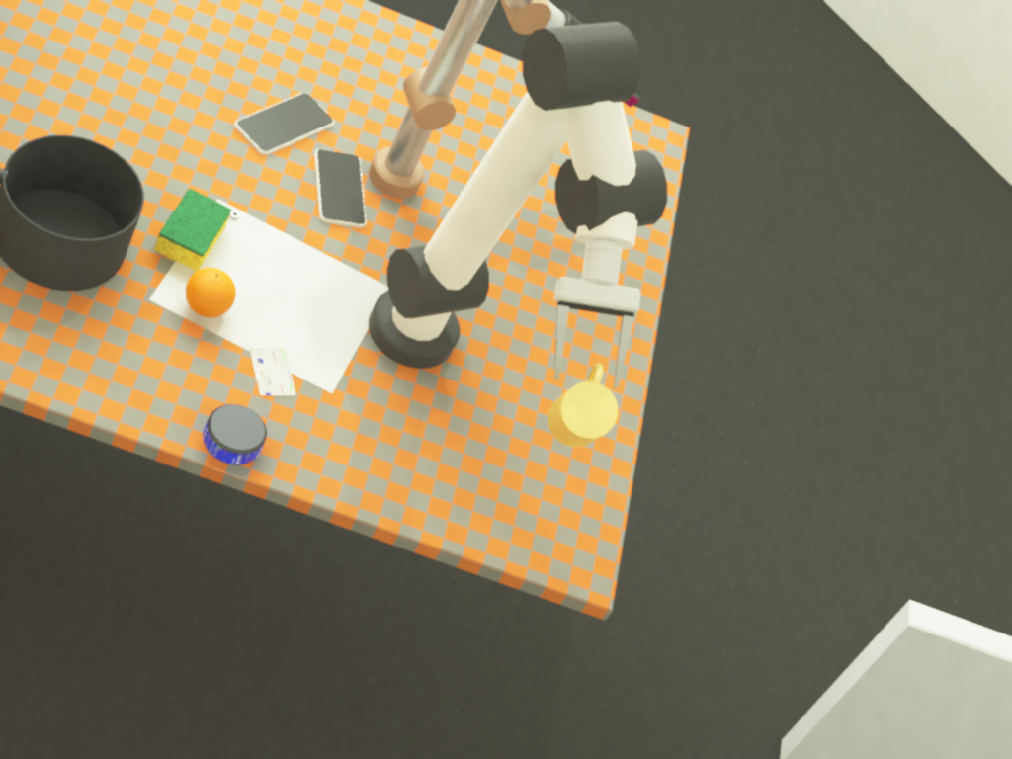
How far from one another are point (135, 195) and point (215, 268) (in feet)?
0.513

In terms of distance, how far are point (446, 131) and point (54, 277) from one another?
0.789 metres

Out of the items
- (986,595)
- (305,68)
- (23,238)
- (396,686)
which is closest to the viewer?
(23,238)

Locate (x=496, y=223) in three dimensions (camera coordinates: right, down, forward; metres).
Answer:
(-0.013, -0.216, 2.890)

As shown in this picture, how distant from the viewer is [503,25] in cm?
507.8

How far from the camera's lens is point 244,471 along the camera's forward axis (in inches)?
114.12

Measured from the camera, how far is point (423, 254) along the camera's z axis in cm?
301.4

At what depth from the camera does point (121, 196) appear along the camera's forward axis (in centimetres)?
306.0

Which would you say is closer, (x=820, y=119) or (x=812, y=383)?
(x=812, y=383)

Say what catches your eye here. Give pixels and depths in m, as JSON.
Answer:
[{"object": "pot", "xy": [67, 207], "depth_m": 3.078}, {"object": "phone", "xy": [340, 189], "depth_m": 3.289}]

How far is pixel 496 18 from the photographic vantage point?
5085mm

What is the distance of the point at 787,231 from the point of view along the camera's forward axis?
497.0cm

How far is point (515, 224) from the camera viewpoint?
133.39 inches

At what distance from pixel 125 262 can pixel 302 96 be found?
496 mm

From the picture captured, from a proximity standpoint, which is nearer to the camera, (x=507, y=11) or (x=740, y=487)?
(x=507, y=11)

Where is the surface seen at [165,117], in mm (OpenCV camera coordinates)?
(-533, -411, 3265)

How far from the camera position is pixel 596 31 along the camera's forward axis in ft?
8.671

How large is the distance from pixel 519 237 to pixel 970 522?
1661mm
